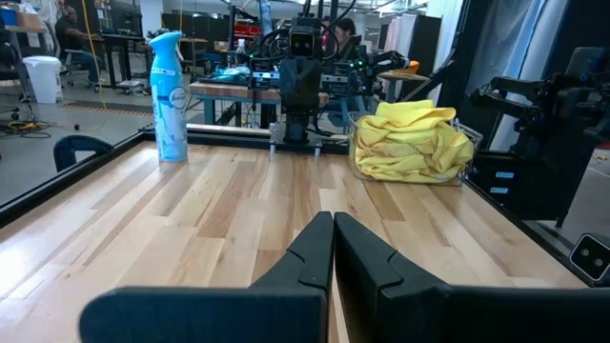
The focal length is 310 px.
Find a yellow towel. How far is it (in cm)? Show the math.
Location: (412, 149)
Opposite edges: (355, 141), (470, 141)
Span in pixels = 470 - 355 = 115 px
True span ≈ 22.3 cm
Depth = focal length · true span / span in pixels = 310 · 22.3 / 115 = 60.1 cm
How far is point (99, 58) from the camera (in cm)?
427.2
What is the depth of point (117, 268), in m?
0.336
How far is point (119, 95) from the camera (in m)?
4.685
